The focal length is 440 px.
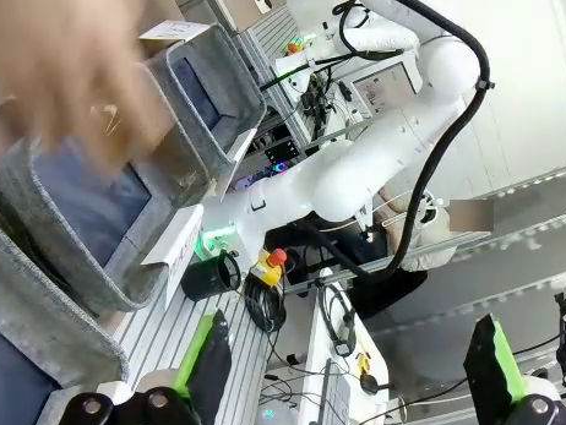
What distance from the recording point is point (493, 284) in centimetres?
305.5

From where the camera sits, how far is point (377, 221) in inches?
92.70

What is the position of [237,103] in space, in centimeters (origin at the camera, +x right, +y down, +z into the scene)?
(-10.3, -24.0, 95.6)

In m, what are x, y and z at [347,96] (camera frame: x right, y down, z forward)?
(0.405, -0.748, 2.761)

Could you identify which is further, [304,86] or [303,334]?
[304,86]

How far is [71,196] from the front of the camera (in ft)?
1.705

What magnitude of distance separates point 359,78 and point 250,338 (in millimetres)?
2081

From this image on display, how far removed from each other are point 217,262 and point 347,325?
58.2cm

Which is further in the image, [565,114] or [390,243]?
[565,114]

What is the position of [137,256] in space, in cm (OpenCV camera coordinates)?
(-20.1, 6.0, 59.1)

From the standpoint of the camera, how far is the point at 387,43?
5.886ft

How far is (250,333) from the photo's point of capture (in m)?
1.075

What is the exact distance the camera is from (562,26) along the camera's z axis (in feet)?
9.103

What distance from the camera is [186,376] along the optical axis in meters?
0.108

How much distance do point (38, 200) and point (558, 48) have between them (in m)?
3.722

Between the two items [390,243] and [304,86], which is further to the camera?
[390,243]

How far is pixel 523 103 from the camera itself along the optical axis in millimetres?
3224

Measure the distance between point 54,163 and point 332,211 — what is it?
0.539m

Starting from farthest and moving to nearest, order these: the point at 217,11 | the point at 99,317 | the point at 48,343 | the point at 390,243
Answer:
the point at 390,243, the point at 217,11, the point at 99,317, the point at 48,343

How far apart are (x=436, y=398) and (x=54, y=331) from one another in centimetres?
275.3

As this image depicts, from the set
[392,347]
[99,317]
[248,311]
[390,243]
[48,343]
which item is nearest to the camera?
[48,343]

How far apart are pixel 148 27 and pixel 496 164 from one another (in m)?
3.486

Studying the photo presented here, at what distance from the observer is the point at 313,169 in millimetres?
915
